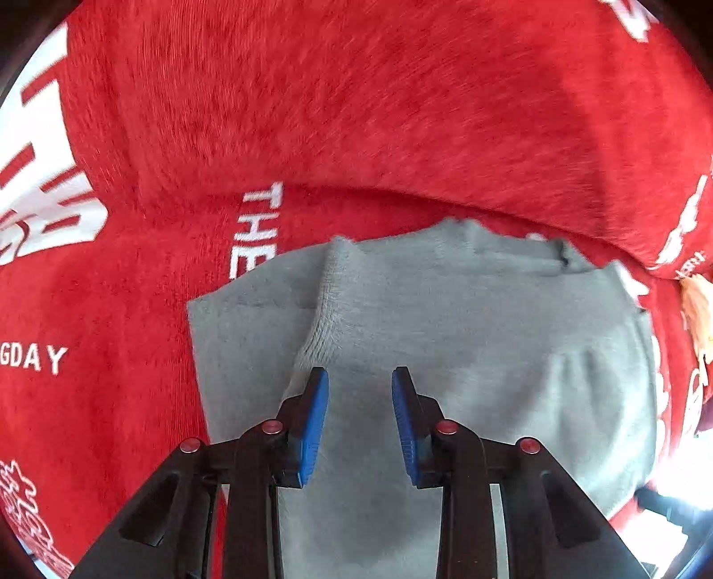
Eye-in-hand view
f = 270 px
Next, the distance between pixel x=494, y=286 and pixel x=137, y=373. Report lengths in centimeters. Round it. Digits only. 27
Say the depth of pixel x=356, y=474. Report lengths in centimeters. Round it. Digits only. 12
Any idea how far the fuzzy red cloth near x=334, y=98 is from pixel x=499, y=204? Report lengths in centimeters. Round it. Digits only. 16
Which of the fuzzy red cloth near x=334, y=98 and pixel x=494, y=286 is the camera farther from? pixel x=494, y=286
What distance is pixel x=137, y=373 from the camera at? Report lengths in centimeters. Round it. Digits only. 15
